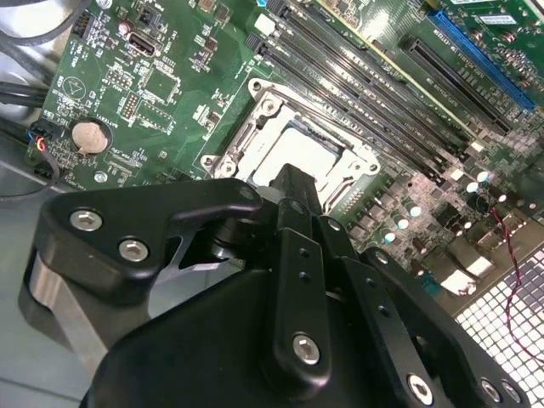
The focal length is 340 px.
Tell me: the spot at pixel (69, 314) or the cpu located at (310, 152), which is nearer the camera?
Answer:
The spot at pixel (69, 314) is nearer.
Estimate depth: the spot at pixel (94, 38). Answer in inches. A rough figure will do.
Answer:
Maybe 7 in.
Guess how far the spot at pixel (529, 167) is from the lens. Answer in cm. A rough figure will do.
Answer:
24 cm, roughly.
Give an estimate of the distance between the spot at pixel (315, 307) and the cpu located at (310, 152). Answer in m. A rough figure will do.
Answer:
Best guess: 0.15 m.
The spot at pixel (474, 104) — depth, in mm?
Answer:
The spot at pixel (474, 104) sits about 202 mm away.
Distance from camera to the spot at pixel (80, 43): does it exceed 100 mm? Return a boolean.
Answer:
true
